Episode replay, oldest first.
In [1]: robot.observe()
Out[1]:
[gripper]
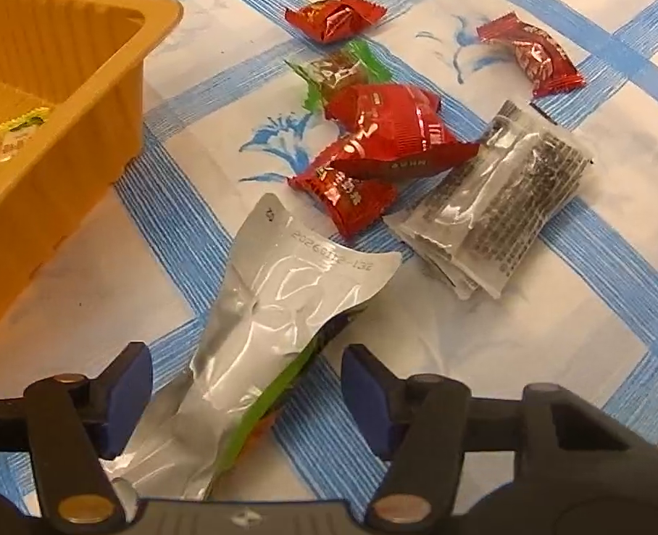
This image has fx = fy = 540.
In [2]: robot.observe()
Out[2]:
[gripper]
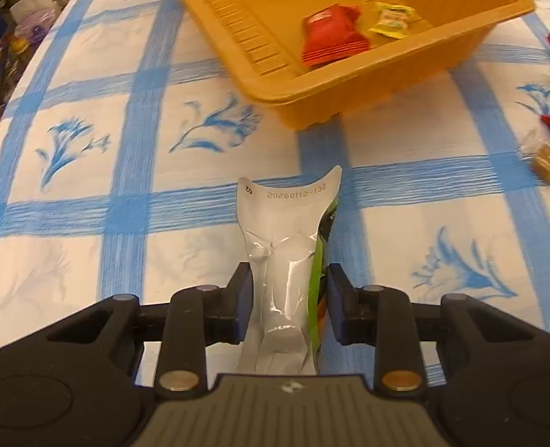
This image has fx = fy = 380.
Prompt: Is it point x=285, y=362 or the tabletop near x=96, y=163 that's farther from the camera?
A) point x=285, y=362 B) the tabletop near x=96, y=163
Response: B

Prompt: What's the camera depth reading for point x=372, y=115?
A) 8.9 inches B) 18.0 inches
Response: A

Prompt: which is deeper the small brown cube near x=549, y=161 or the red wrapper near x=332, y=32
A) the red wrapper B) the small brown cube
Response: A

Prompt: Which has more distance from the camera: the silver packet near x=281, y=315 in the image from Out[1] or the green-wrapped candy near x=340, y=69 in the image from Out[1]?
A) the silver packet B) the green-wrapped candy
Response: B

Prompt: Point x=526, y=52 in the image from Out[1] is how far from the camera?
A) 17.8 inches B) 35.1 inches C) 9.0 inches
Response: C

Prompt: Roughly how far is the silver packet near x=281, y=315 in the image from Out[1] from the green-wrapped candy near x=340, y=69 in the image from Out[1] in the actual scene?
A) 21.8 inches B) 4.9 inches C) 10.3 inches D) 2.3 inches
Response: B

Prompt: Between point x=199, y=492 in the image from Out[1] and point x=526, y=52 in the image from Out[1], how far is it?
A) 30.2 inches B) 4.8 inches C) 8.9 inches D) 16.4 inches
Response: C

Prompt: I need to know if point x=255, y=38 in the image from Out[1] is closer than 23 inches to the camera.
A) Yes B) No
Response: A

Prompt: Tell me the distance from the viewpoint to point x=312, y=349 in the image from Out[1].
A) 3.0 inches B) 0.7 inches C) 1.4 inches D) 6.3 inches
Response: D

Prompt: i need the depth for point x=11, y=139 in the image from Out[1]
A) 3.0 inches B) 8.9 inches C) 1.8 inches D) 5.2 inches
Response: B

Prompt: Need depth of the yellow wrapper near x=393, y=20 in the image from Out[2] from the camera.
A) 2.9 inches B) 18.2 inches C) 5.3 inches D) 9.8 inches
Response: D

